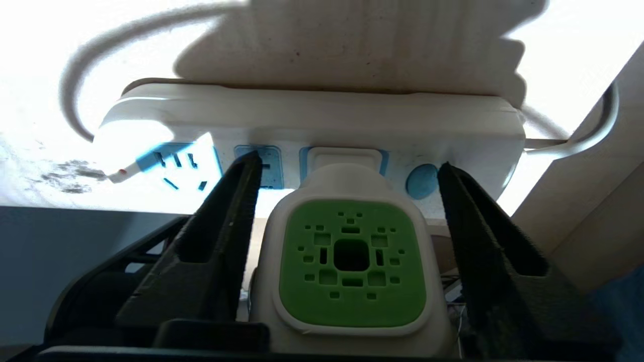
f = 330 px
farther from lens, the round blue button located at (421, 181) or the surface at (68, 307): the surface at (68, 307)
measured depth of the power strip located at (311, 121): 0.125m
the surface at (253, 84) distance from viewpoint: 0.135m
